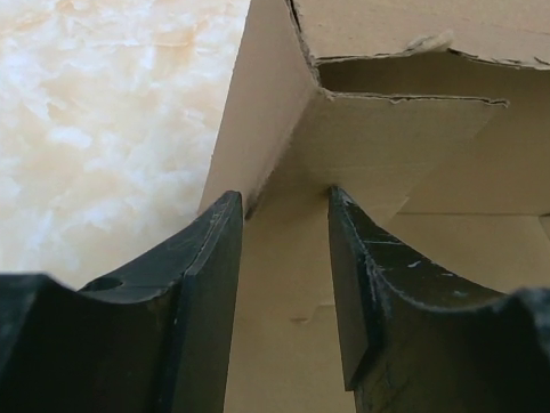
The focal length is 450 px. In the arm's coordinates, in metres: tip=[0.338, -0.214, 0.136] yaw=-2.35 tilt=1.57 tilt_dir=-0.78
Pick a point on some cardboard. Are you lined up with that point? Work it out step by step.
Cardboard: at (329, 107)
Spot straight below the gripper: (283, 200)
Error right in the picture: about -0.003 m
Error up in the picture: about -0.007 m (measured in the arm's xy plane; from this camera angle, the point appears above the landing spot)
Picture right, in the arm's axes = (cos(yaw), sin(yaw)) = (cos(-2.35), sin(-2.35)) = (-0.703, -0.711)
Picture up, in the arm's axes = (-sin(yaw), cos(yaw)) = (0.711, -0.703)
Move = error right * picture right + error up * picture up = -0.003 * (-0.703, -0.711) + (-0.007) * (0.711, -0.703) = (-0.003, 0.007) m
Target = tip + move = (0.338, -0.214) + (-0.003, 0.007) = (0.335, -0.207) m
Distance to move = sqrt((-0.003)^2 + 0.007^2) = 0.008 m
Lined up (within 0.02 m)? 0.008 < 0.02, so yes
